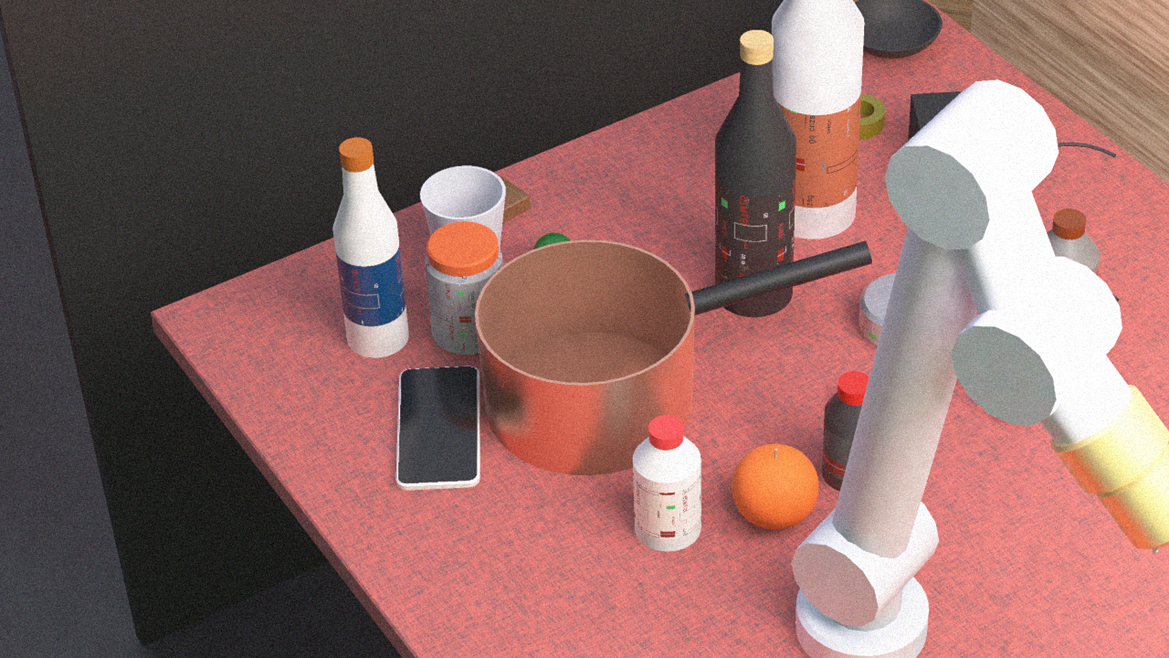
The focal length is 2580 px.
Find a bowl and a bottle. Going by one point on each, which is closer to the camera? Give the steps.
Bowl: at (898, 26), depth ~ 284.5 cm
Bottle: at (368, 259), depth ~ 239.2 cm
Depths: 239.2 < 284.5
Answer: bottle
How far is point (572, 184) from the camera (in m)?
2.663
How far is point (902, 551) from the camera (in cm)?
209.6
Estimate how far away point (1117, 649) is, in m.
2.169
